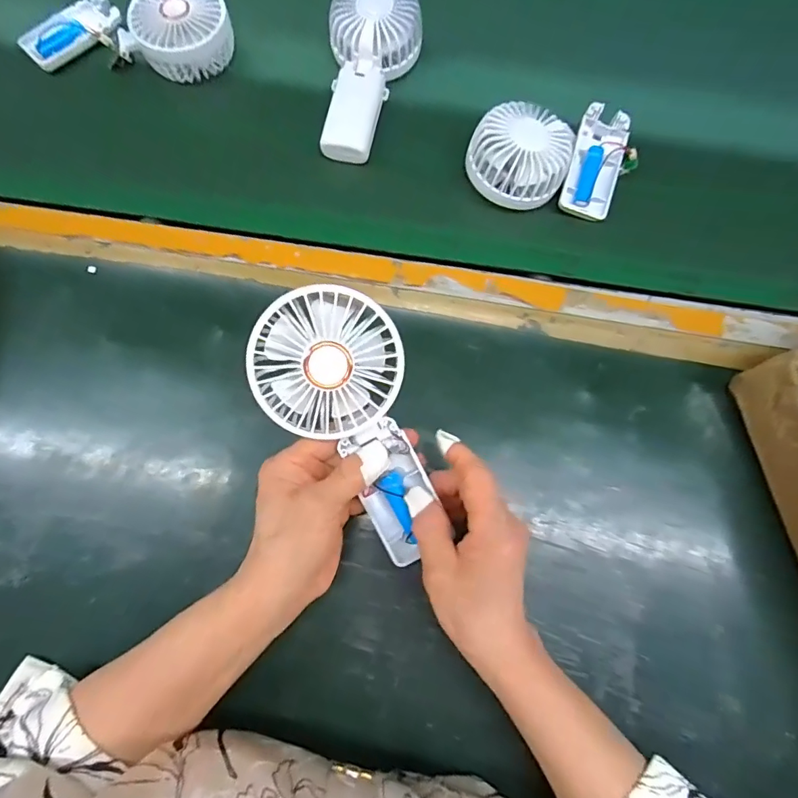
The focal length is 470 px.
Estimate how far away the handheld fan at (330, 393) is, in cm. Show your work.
Edge pixels: (269, 305), (436, 497)
Physical span ≈ 15.7 cm
Apparent span = √((436 − 269)² + (497 − 305)²) = 254 px
Depth = focal length × physical span ÷ apparent span = 470 × 15.7 ÷ 254 = 29.1 cm
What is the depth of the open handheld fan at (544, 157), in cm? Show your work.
Edge pixels: (465, 160), (638, 160)
Physical span ≈ 15.1 cm
Apparent span = 638 − 465 = 173 px
Depth = focal length × physical span ÷ apparent span = 470 × 15.1 ÷ 173 = 41.0 cm
